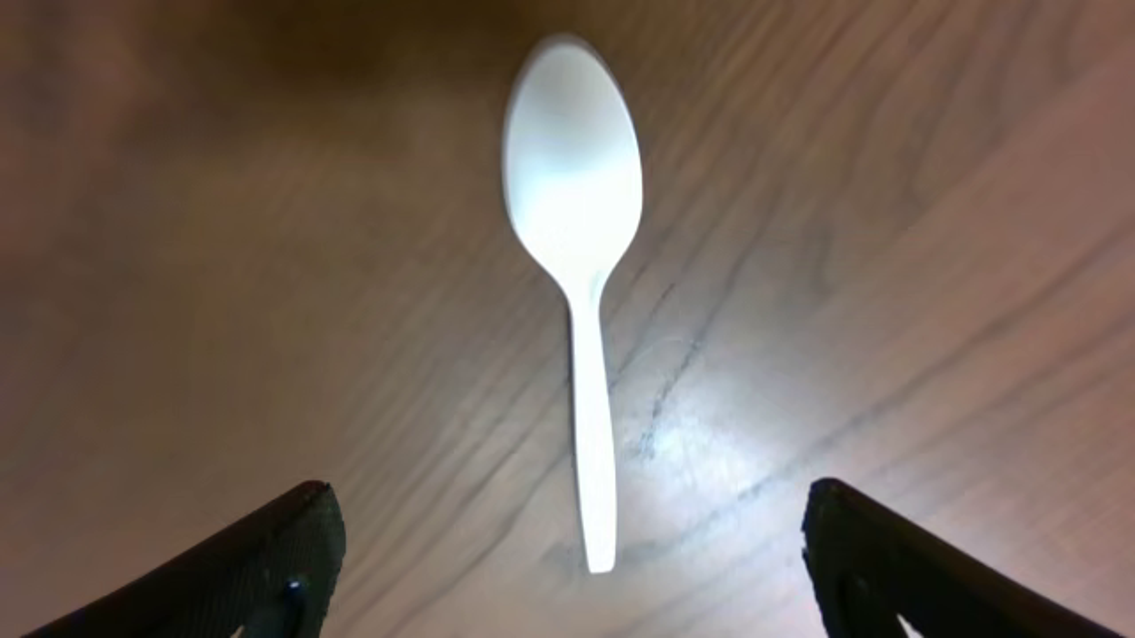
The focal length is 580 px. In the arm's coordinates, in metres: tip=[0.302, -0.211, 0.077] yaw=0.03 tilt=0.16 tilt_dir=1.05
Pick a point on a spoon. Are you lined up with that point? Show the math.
Spoon: pixel (573, 169)
Spot straight below the gripper: (540, 349)
Offset right in the picture ~ 0.010 m
Offset up in the picture ~ 0.054 m
Picture right, in the arm's axes = (cos(yaw), sin(yaw)) = (cos(0.03), sin(0.03)) = (1.000, 0.030)
Picture up, in the arm's axes = (-sin(yaw), cos(yaw)) = (-0.030, 1.000)
Move = offset right * picture right + offset up * picture up = 0.010 * (1.000, 0.030) + 0.054 * (-0.030, 1.000) = (0.008, 0.054) m
Goal = tip + move = (0.302, -0.211) + (0.008, 0.054) = (0.310, -0.157) m
Distance to move = sqrt(0.008**2 + 0.054**2) = 0.055 m
Lined up (within 0.02 m)? 0.055 >= 0.02, so no
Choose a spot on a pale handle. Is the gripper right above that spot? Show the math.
Pale handle: pixel (589, 371)
Spot straight below the gripper: (540, 349)
Offset right in the picture ~ 0.015 m
Offset up in the picture ~ -0.007 m
Picture right, in the arm's axes = (cos(yaw), sin(yaw)) = (cos(0.03), sin(0.03)) = (1.000, 0.030)
Picture up, in the arm's axes = (-sin(yaw), cos(yaw)) = (-0.030, 1.000)
Move = offset right * picture right + offset up * picture up = 0.015 * (1.000, 0.030) + (-0.007) * (-0.030, 1.000) = (0.015, -0.007) m
Goal = tip + move = (0.302, -0.211) + (0.015, -0.007) = (0.317, -0.218) m
Distance to move = sqrt(0.015**2 + (-0.007)**2) = 0.017 m
Lined up (within 0.02 m)? 0.017 < 0.02, so yes
